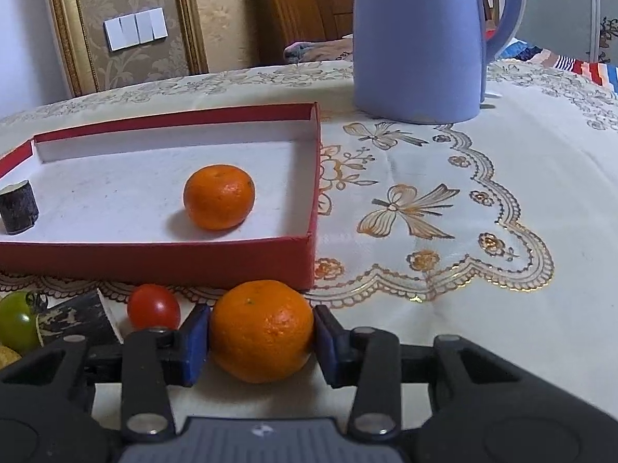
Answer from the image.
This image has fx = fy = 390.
> 2.3 centimetres of clearance, enough for the orange near [218, 197]? Reply YES or NO.
NO.
> Find the real distance, not the image one, between the tall blue kettle near [423, 52] and the orange near [218, 197]. Answer in a sentence.
The straight-line distance between the tall blue kettle near [423, 52] and the orange near [218, 197] is 25.4 centimetres.
> What's the distance to the orange near [218, 197] from the camera position? Answer in a sentence.
Seen from the camera, the orange near [218, 197] lies at a depth of 22.4 centimetres.
> depth from camera for the tall blue kettle near [423, 52]
Answer in a sentence.
The tall blue kettle near [423, 52] sits 32.5 centimetres from the camera.
